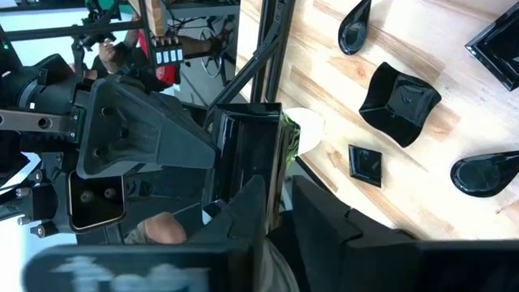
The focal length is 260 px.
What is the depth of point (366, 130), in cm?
42.8
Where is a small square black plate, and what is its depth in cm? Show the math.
Location: (365, 157)
Edges: (365, 148), (365, 182)
Size in the image = 182 - 148 = 34 px
Real size: about 5.8 cm
Distance = focal length * real size / size in the image = 260 * 5.8 / 34 = 44.4 cm
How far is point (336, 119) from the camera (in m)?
0.48
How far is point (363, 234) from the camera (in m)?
0.06
